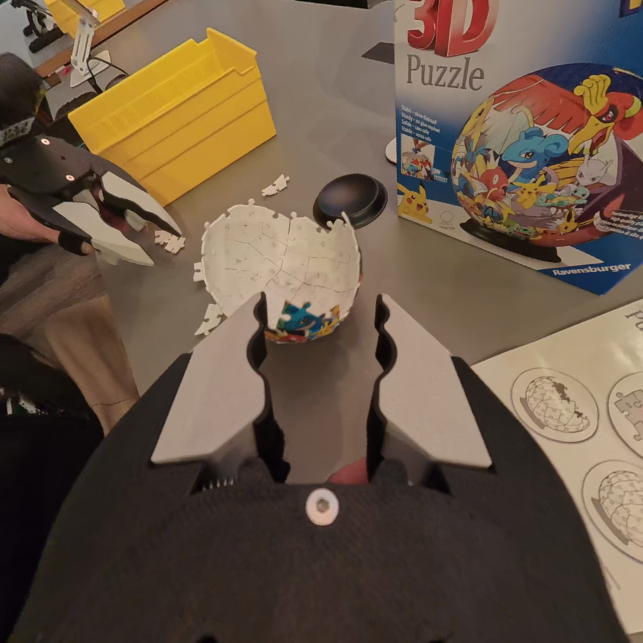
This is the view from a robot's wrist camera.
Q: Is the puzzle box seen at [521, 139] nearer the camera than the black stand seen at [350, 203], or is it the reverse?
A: the puzzle box
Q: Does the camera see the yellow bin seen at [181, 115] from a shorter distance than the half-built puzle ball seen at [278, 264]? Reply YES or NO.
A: NO
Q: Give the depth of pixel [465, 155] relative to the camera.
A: around 0.201 m
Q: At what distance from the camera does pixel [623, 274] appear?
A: around 0.189 m
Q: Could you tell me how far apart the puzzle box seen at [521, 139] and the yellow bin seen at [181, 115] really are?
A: around 0.399 m
